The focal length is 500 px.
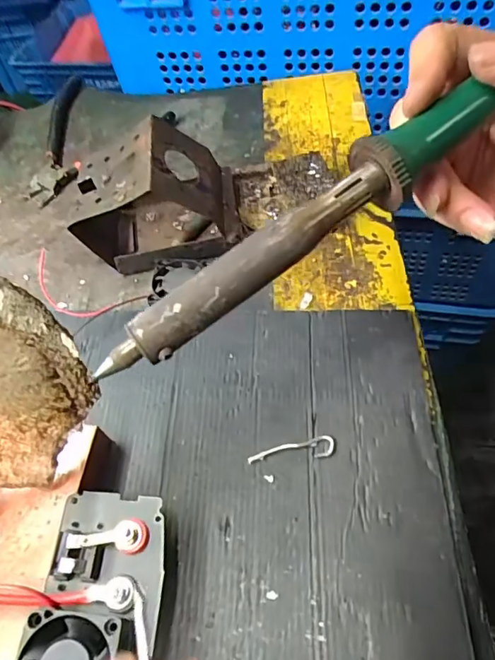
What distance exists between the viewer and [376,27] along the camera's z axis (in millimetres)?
505

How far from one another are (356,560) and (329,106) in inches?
14.86

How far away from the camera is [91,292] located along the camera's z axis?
36.2 cm

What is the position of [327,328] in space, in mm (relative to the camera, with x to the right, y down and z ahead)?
(51, -1, 316)

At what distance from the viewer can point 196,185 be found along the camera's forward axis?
0.33m

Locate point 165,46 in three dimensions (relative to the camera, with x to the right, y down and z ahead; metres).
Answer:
(-0.092, -0.319, 0.560)

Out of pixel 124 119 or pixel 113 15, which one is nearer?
pixel 124 119

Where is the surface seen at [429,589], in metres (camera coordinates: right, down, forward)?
(0.084, 0.120, 0.230)

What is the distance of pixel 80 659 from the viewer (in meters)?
0.20

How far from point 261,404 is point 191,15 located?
0.45 metres

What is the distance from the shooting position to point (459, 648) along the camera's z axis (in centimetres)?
21.5

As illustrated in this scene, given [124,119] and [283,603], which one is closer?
[283,603]

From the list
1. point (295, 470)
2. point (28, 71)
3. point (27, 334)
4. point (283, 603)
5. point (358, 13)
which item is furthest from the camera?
point (28, 71)

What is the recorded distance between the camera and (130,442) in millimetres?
288

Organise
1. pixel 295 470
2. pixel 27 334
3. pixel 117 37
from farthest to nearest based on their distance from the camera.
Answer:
pixel 117 37
pixel 295 470
pixel 27 334

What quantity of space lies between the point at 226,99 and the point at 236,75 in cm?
12.1

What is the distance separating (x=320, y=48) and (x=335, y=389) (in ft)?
1.36

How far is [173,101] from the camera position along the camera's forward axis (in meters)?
0.49

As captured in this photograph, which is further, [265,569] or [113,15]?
[113,15]

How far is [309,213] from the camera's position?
20.2 centimetres

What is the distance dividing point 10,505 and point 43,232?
23.0cm

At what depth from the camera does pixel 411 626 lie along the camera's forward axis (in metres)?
0.22

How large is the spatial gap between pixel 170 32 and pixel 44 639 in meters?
0.57
